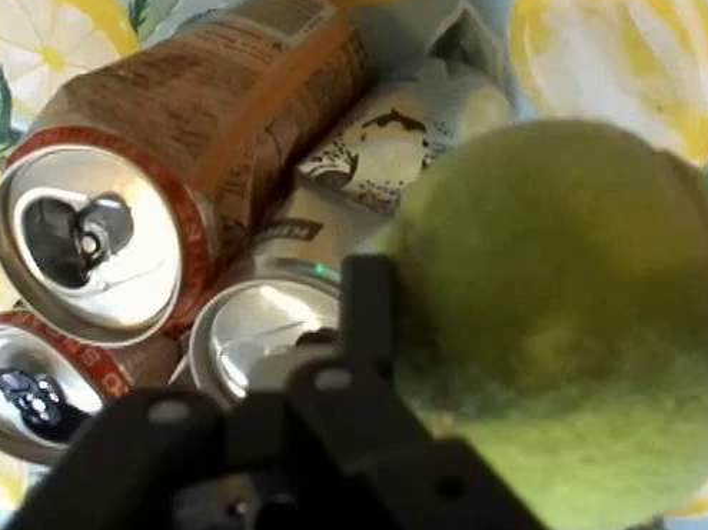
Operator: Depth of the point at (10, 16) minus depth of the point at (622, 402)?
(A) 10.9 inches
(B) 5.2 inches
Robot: A
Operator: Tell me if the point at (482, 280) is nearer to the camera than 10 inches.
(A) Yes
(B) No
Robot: A
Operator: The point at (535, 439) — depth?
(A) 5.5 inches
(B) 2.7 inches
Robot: A
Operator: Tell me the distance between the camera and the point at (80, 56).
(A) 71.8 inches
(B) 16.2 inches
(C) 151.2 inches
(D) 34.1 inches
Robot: B
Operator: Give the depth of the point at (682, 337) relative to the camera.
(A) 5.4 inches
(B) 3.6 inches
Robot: A
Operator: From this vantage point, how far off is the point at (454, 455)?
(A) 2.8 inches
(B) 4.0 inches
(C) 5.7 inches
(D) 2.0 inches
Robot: B
